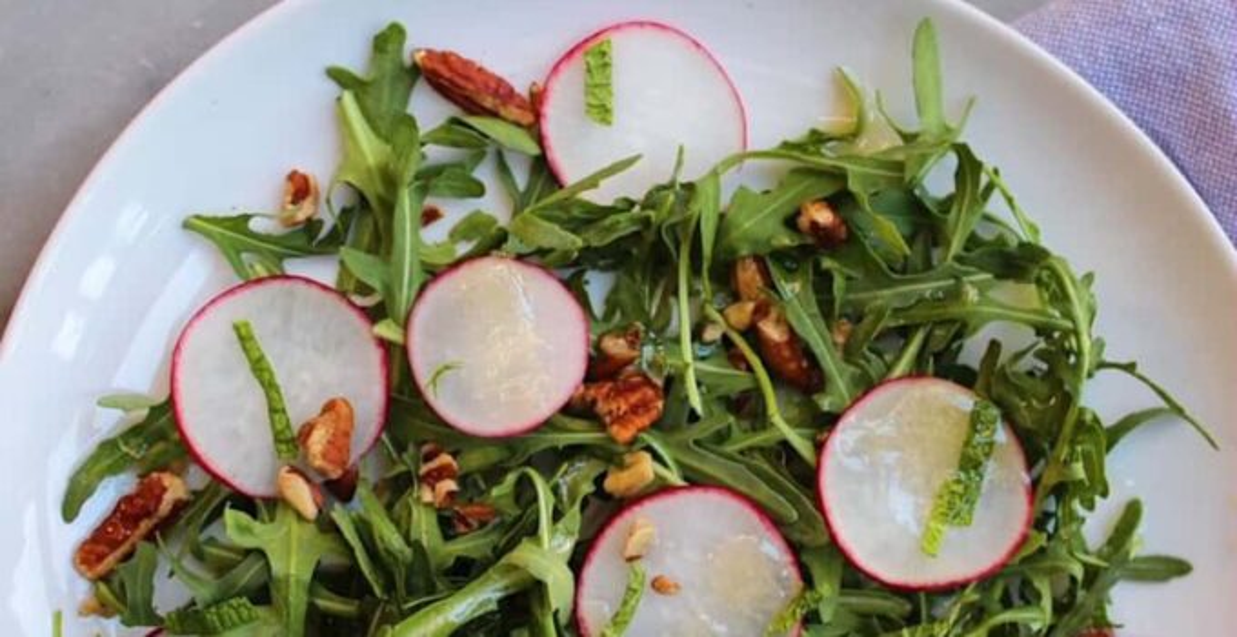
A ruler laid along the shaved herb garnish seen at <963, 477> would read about 30 mm.
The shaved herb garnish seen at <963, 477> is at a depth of 441 mm.
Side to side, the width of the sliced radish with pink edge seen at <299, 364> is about 41 mm.
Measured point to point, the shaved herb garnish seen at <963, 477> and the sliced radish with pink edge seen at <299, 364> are 127 mm apart.
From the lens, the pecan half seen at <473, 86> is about 452 mm away.
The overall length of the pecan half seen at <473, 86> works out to 27 mm.
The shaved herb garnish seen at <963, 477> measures 6 mm across.
